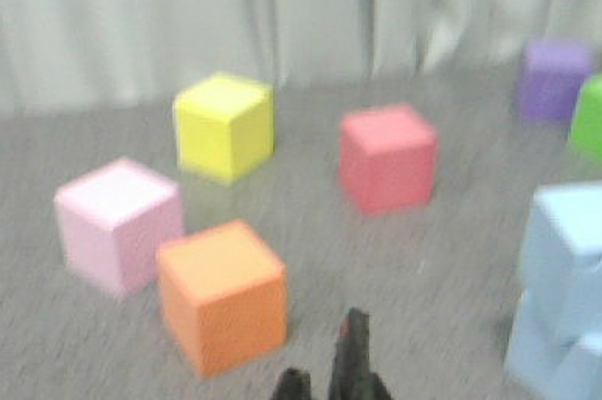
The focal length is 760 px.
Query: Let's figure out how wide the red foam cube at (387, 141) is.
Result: About 79mm.
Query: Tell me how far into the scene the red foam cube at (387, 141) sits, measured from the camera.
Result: About 599mm.
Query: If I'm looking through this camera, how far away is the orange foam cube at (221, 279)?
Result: About 451mm.
